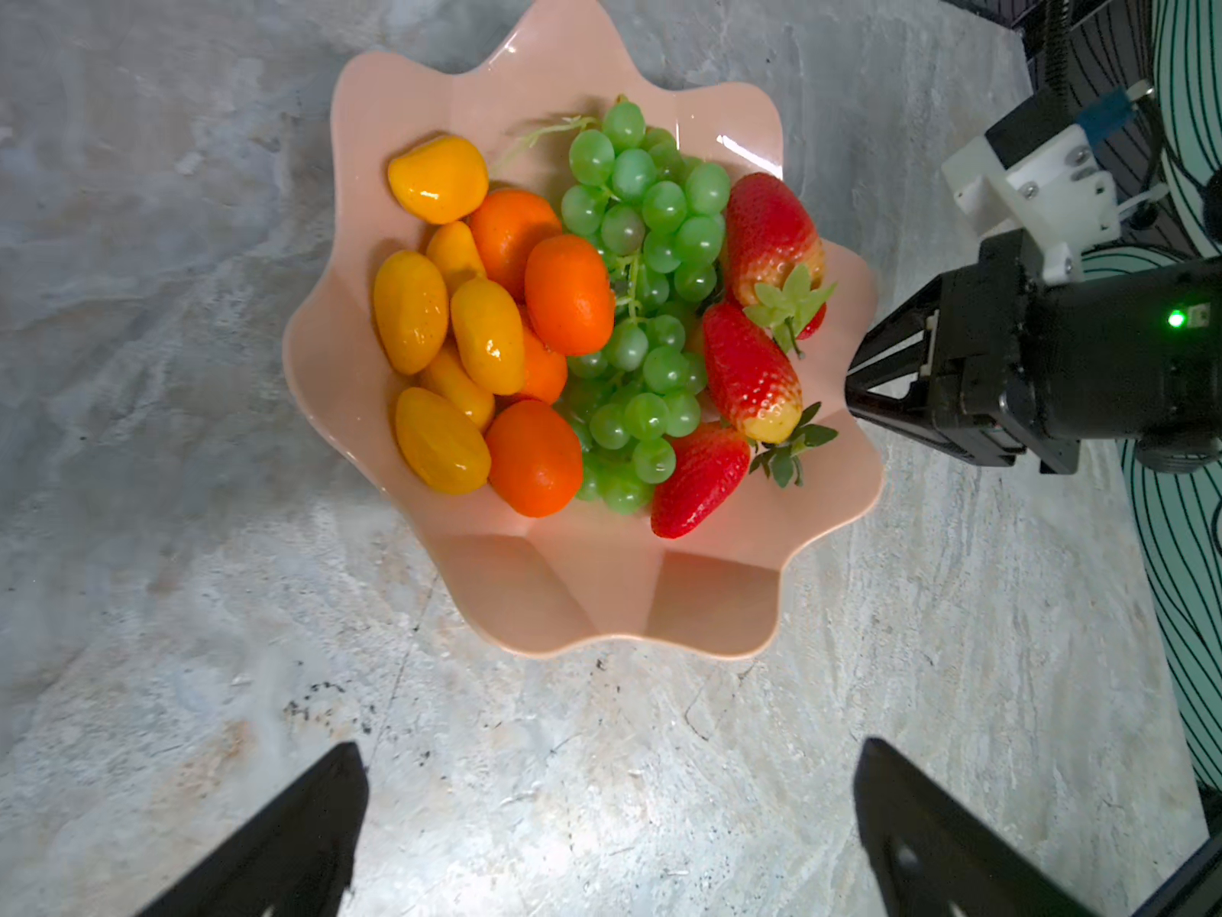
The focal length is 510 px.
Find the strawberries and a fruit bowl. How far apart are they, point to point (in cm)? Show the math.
Strawberries: at (752, 374), depth: about 21.2 cm
Fruit bowl: at (586, 588), depth: about 19.4 cm
Difference in the image plane: about 10.4 cm
Depth difference = 21.2 - 19.4 = 1.8 cm
Total distance = sqrt(difference in the image plane^2 + depth difference^2) = sqrt(10.4^2 + 1.8^2) = 10.6 cm
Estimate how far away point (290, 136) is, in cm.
21.8
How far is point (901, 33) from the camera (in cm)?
40.9
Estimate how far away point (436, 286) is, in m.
0.19
